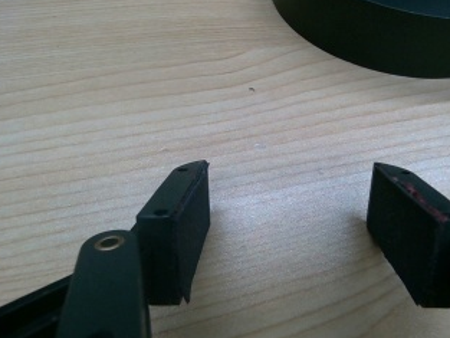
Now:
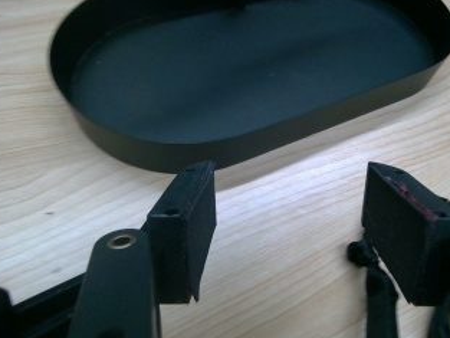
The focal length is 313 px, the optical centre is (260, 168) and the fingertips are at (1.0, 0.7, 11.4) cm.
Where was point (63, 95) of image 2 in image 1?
out of view
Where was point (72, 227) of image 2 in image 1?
[275, 107]
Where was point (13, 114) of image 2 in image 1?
out of view
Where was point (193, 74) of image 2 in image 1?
out of view
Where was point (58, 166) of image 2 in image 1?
[259, 47]
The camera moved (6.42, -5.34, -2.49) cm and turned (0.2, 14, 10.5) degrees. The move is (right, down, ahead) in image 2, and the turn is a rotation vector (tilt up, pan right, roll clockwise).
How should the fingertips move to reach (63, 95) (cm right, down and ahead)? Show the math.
In image 1: out of view, so can't triangulate
Depth ≈ 16.3 cm
Right of the camera = (x - centre x) × depth / focal length = (63 - 260) × 16.3 / 313 = -10.3 cm
Down from the camera = (y - centre y) × depth / focal length = (95 - 168) × 16.3 / 313 = -3.8 cm
From the fingertips = (right, down, depth) - fingertips = (-10.3, -3.8, 16.3) - (1.0, 0.7, 11.4) = (-11.3, -4.5, 4.9) cm
Would closing now pinch that exact spot? no
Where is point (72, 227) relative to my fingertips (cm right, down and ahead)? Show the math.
In image 1: (275, 107)
Lens distortion: small
Corrected for the turn = (275, 107) rotated by (-0.2, -14, -10.5) degrees = (186, 112)
Shift in y = 112 - 227 = -115 px
Pixels from centre = 112 - 168 = -56 px
Depth = (focal length × move down - pixels from centre × move ahead) / shift = (313 × (-5.34) - (-56) × (-2.49)) / (-115) = (-1671.42 - 139.44) / (-115) = -1810.86 / (-115) = 15.7 cm
Right of the camera = (x - centre x) × depth / focal length = (72 - 260) × 15.7 / 313 = -9.4 cm
Down from the camera = (y - centre y) × depth / focal length = (227 - 168) × 15.7 / 313 = 3.0 cm
From the fingertips = (right, down, depth) - fingertips = (-9.4, 3.0, 15.7) - (1.0, 0.7, 11.4) = (-10.4, 2.3, 4.3) cm
Would closing now pinch that exact spot? no
